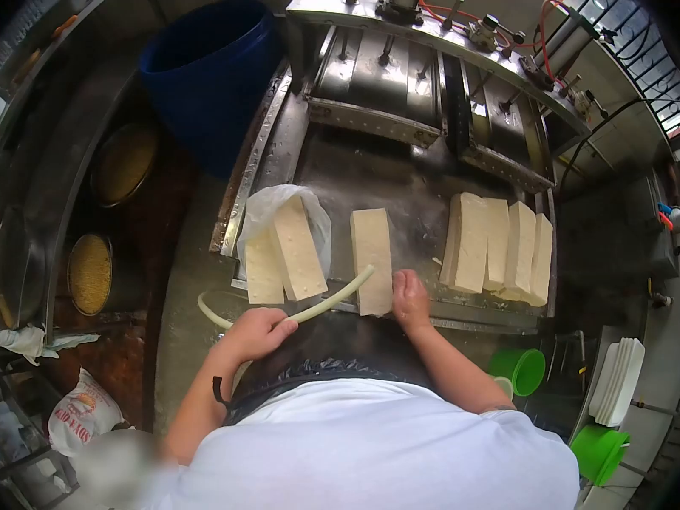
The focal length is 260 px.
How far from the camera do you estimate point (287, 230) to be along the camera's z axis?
0.549 metres

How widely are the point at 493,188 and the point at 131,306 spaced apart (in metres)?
1.859

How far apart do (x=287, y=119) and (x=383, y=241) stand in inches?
17.22

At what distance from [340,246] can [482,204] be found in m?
0.381

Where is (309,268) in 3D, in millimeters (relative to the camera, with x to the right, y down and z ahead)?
(-65, 29, 556)

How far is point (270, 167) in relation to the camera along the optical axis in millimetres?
628

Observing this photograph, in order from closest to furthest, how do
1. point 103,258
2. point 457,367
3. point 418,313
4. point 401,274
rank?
1. point 457,367
2. point 418,313
3. point 401,274
4. point 103,258

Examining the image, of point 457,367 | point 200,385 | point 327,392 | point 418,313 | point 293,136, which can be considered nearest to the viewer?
point 327,392

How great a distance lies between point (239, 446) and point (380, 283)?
1.454ft

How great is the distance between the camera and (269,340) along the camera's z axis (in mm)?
405

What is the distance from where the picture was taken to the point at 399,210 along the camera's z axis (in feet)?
2.080

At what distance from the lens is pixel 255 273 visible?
55.4cm

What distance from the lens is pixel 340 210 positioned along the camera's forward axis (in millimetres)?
620

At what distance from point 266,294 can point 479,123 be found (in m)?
0.739

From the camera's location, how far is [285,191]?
0.520 metres

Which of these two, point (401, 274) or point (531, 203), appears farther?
point (531, 203)

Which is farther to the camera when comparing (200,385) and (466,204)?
(466,204)

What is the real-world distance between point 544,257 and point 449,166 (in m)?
0.385

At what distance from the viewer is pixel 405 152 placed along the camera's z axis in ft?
2.227

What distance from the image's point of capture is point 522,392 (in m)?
1.120

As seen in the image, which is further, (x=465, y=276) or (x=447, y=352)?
(x=465, y=276)

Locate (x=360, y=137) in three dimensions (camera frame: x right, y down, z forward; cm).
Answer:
(5.8, -32.8, 67.7)

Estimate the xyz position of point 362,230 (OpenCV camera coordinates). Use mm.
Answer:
(48, -53, 568)
